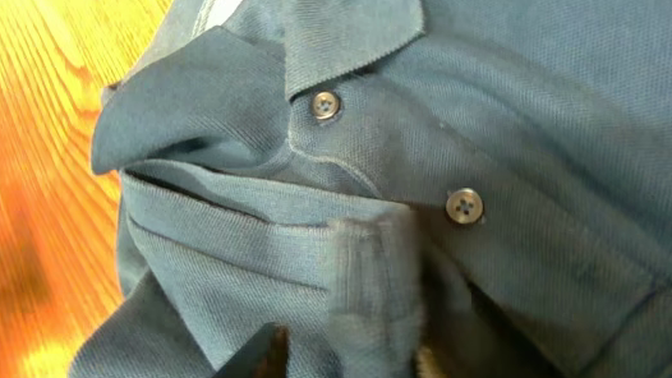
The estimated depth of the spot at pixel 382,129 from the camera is 5 inches.
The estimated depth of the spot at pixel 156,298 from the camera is 6 inches.
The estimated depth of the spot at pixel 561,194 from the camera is 4 inches.
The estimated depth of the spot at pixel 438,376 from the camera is 3 inches.
